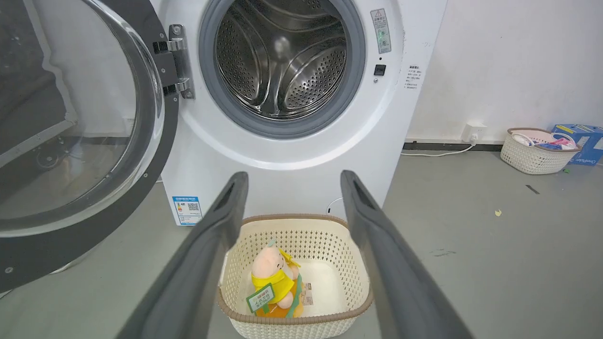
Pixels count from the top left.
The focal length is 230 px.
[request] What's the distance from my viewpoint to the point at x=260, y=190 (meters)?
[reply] 0.620 m
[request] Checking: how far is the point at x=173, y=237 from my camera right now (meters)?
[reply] 0.681 m
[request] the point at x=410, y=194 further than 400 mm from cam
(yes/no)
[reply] yes
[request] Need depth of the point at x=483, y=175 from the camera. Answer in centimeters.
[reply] 105.2 cm
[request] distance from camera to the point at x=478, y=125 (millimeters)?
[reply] 1155 mm
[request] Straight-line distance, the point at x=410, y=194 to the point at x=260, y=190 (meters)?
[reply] 0.622 m
